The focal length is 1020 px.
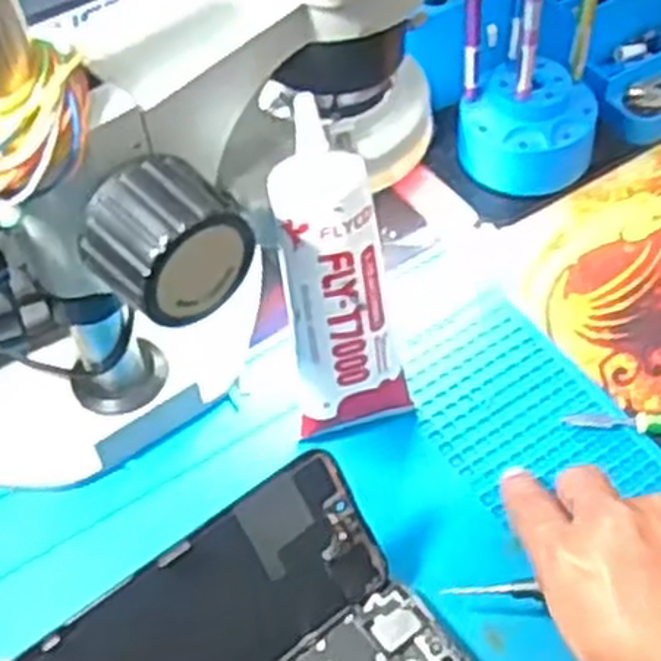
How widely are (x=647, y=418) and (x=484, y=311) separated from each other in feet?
0.329

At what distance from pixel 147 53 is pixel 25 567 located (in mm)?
233

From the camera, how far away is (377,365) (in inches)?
17.82

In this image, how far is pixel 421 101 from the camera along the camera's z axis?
0.461 meters

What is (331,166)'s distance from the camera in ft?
1.301

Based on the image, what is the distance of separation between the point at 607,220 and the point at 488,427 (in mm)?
154

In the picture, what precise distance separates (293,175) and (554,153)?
0.204 meters

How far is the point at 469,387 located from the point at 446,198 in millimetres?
127

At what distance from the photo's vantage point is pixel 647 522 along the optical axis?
1.200ft

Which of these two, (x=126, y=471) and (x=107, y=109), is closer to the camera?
(x=107, y=109)

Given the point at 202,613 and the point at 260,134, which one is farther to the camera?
the point at 260,134

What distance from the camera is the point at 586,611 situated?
0.360 metres

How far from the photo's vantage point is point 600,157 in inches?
22.95

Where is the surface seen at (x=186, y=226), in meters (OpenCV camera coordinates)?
(-0.048, -0.035, 0.345)

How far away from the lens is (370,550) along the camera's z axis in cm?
42.4

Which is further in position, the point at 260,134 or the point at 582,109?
the point at 582,109

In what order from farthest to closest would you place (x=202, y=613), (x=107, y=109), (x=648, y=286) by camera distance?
(x=648, y=286) → (x=202, y=613) → (x=107, y=109)

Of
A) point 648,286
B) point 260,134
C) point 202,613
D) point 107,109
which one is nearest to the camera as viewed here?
point 107,109

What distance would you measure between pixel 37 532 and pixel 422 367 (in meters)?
0.196

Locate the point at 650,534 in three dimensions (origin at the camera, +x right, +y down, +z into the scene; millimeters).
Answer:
(115, 74, 362)

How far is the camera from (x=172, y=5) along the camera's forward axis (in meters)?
0.390

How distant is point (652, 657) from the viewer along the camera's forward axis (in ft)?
1.139

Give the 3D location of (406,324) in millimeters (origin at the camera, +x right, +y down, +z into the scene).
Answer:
(39, -3, 522)
